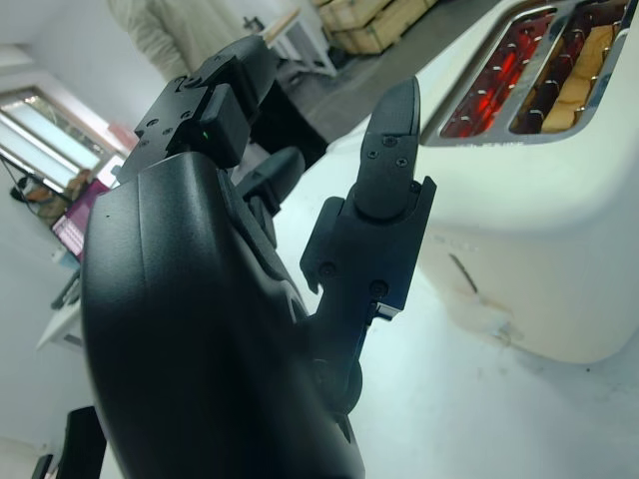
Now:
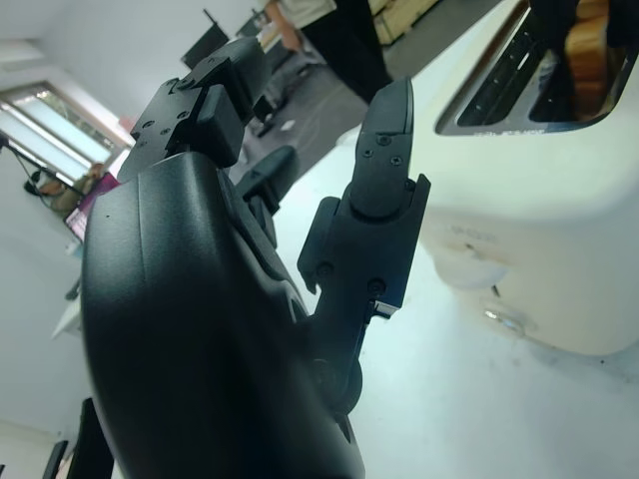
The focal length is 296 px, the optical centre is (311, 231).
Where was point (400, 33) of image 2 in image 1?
[390, 43]
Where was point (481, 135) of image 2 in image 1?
[463, 146]
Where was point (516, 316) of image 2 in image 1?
[502, 325]
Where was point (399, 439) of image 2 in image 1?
[389, 451]
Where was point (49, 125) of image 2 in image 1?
[37, 130]
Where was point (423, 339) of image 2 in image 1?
[412, 348]
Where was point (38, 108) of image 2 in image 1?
[26, 113]
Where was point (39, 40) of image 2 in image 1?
[29, 45]
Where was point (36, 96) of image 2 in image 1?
[24, 101]
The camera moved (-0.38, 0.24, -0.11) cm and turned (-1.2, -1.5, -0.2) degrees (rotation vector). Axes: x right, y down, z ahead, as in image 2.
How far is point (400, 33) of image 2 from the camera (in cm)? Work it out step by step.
Match in image 1: (390, 43)
Lens distortion: small
Corrected for the turn = (390, 43) rotated by (1.2, 1.5, 0.2) degrees = (400, 33)
Parallax in x = 400 − 400 = 0 px, too small to triangulate
Depth by eye ≈ 249.7 cm
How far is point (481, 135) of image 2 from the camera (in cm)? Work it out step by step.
Match in image 1: (463, 146)
Lens distortion: small
Corrected for the turn = (463, 146) rotated by (1.2, 1.5, 0.2) degrees = (474, 139)
Parallax in x = 474 − 481 = -7 px, too small to triangulate
Depth by eye ≈ 15.4 cm
